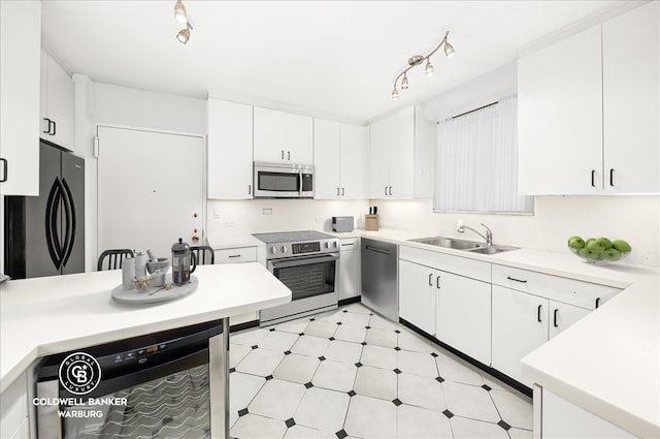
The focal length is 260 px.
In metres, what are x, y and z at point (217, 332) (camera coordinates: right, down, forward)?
(-0.49, 0.49, 1.15)

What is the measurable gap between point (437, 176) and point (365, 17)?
6.64 feet

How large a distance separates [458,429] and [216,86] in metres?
3.46

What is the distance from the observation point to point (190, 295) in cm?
125

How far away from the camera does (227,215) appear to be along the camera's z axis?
323cm

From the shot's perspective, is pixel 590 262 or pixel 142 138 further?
pixel 142 138

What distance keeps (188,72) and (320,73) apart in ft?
4.01

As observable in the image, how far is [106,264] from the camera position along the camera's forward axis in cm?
259

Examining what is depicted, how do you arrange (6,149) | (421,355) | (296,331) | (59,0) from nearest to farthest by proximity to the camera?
1. (6,149)
2. (59,0)
3. (421,355)
4. (296,331)

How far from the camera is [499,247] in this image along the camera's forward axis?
97.9 inches

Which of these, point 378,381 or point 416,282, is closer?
point 378,381

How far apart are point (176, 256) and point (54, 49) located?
2.21 meters

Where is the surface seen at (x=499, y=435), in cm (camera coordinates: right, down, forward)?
(98, 124, 152)

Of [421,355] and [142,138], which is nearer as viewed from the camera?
[421,355]

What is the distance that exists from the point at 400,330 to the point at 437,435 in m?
1.27

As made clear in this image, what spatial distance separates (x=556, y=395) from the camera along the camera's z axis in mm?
689

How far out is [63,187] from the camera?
2.09 metres

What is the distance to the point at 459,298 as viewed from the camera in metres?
2.24

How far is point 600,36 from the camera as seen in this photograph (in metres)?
1.65

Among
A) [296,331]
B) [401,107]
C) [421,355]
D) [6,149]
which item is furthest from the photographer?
[401,107]

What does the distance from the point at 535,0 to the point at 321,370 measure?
2.87m

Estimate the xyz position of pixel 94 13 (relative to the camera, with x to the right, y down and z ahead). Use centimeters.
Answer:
(-150, -131, 168)

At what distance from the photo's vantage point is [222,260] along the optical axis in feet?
8.72
